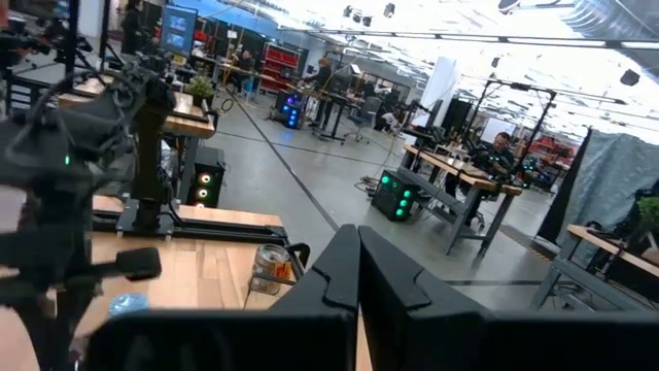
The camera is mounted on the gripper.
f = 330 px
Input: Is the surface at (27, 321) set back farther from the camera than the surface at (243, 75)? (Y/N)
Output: N
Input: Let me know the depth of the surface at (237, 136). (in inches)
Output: 206.8 in
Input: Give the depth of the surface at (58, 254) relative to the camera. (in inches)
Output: 12.6 in
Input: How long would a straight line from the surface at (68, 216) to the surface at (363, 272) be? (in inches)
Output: 14.6 in
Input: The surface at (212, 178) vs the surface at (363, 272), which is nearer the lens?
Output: the surface at (363, 272)
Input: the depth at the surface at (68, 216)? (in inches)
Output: 13.3 in
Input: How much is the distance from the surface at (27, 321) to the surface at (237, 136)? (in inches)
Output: 202.6 in
